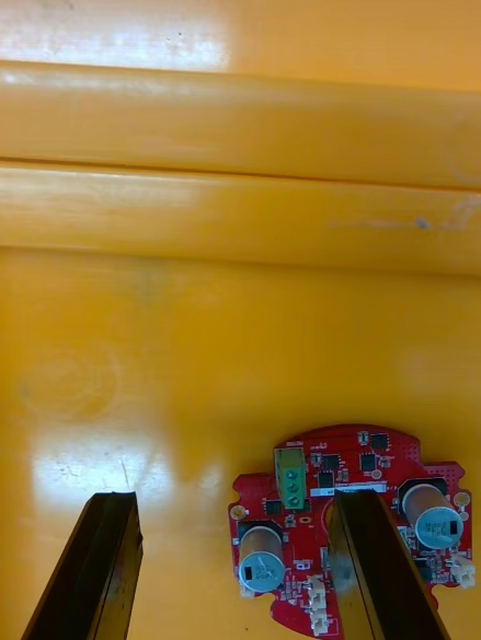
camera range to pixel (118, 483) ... 6.8 in
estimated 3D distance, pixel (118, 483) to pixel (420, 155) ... 6.2 in
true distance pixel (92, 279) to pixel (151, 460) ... 2.9 in
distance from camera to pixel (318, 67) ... 4.8 in
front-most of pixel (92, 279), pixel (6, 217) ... Pixel (6, 217)
